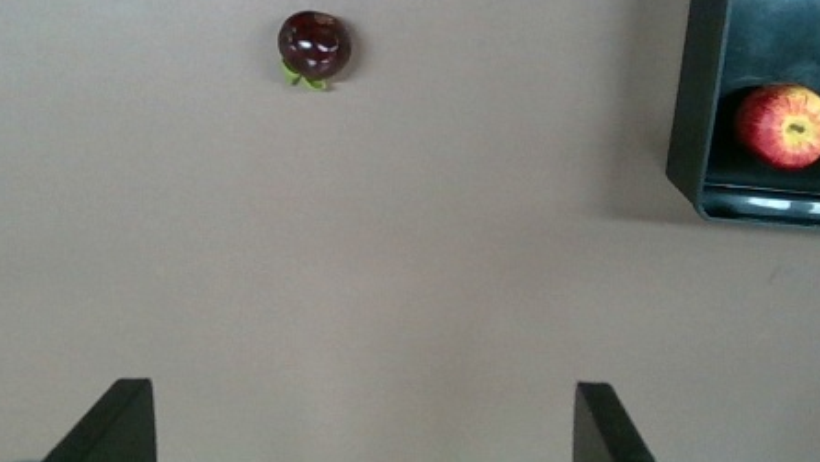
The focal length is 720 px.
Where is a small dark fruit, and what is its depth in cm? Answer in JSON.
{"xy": [315, 45], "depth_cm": 58.4}
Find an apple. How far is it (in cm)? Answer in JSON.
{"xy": [784, 122], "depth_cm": 56.9}
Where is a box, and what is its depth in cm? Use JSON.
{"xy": [789, 8], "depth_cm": 62.0}
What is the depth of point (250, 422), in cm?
70.2
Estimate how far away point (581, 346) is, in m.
0.678
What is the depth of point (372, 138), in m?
0.649
